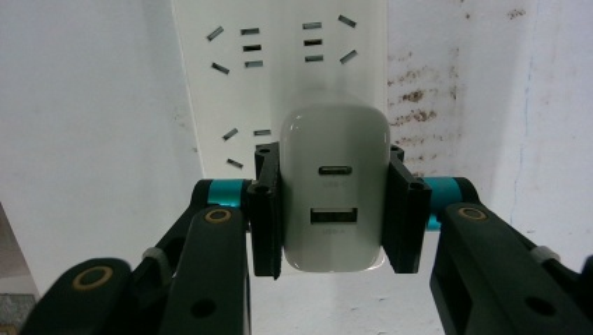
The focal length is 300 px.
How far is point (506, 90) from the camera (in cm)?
15.6
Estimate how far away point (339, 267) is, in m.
0.102
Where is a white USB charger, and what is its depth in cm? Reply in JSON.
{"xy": [334, 189], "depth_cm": 9.5}
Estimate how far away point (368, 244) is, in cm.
10.0
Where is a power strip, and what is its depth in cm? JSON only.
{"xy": [280, 77], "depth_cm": 12.6}
